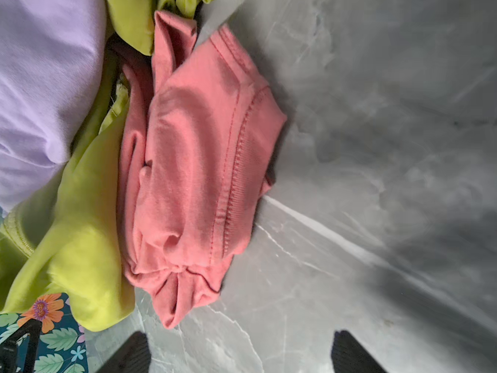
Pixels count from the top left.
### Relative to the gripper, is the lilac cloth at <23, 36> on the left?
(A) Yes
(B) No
(A)

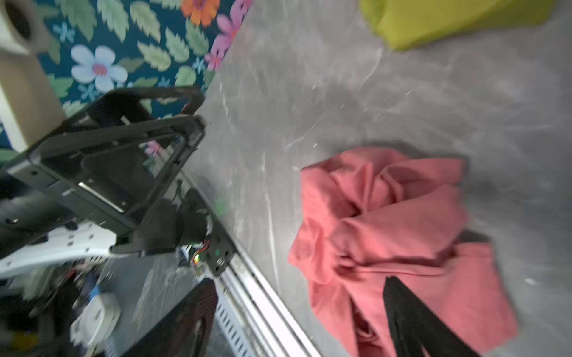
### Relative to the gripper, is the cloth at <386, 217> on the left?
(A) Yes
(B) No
(B)

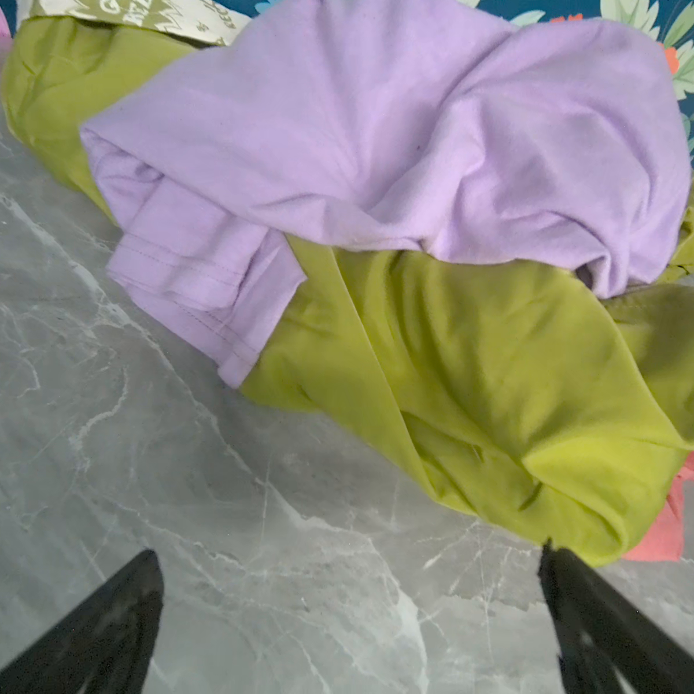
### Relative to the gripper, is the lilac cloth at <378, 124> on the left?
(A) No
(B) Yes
(A)

